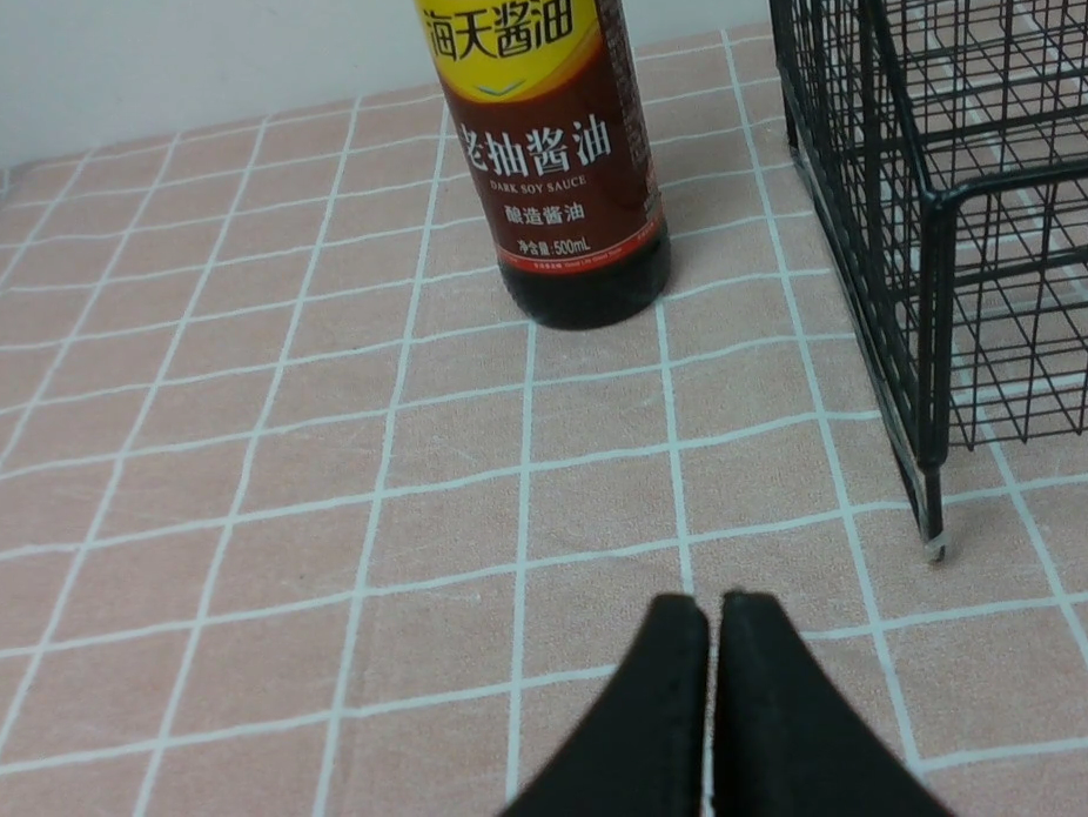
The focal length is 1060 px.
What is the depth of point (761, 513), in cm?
30.9
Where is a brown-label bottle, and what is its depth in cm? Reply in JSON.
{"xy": [526, 37], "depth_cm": 30.2}
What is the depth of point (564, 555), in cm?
30.8
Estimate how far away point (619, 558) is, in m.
0.30
